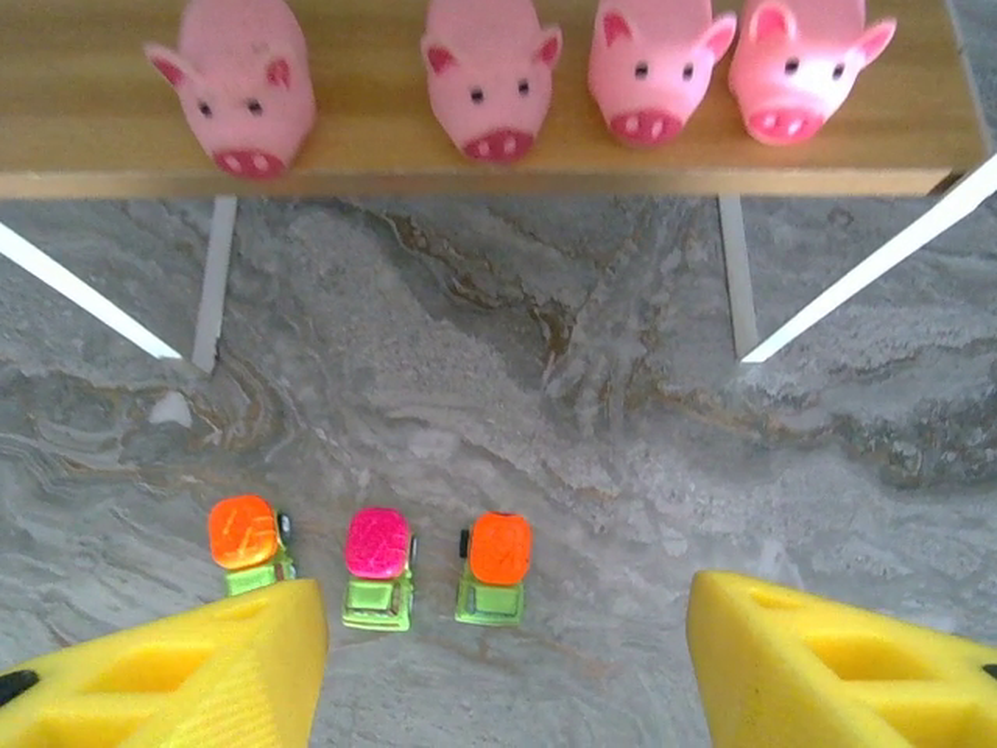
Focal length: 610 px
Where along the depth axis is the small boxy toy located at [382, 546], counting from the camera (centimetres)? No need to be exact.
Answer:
roughly 25 cm
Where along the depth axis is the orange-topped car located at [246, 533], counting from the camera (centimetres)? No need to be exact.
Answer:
roughly 25 cm
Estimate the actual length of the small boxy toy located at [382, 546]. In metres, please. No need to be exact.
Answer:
roughly 0.05 m
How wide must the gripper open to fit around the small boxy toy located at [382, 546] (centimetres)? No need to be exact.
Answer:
roughly 3 cm
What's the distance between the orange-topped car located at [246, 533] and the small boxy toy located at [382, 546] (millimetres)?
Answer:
roughly 57 mm
